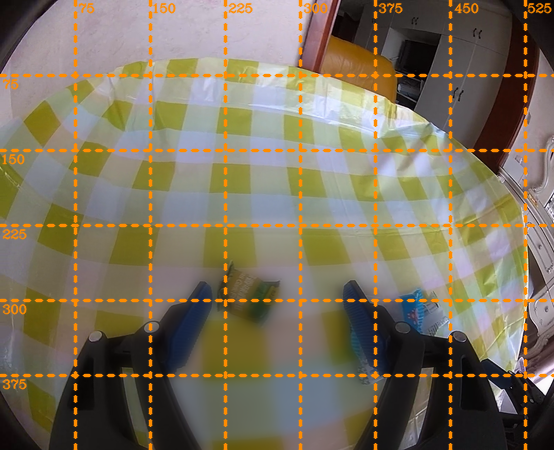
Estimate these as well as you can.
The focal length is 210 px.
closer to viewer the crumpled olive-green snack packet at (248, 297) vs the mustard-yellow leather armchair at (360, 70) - the crumpled olive-green snack packet
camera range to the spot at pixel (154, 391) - 4 cm
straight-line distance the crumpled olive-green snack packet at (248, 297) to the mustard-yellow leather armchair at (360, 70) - 134 cm
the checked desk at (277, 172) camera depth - 31 cm
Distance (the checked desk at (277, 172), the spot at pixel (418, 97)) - 255 cm
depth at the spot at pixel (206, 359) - 15 cm
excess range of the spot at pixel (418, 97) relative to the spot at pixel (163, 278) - 150 cm
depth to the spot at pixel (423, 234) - 30 cm
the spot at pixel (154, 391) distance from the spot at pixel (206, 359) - 13 cm
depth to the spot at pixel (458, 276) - 26 cm
